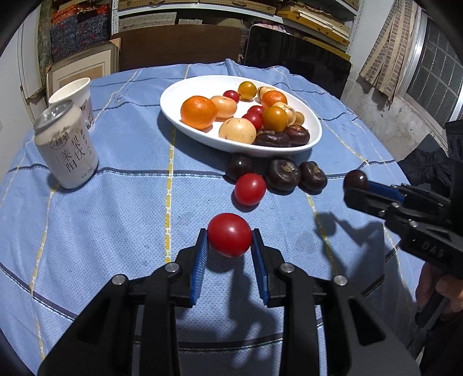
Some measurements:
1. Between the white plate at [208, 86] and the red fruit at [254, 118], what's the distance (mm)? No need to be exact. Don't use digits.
One hundred fifty-seven millimetres.
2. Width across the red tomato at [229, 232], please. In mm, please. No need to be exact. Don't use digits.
Thirty millimetres.
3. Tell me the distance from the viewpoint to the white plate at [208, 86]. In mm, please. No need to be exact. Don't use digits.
Three hundred four millimetres.
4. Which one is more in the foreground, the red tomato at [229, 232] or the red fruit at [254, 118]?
The red tomato.
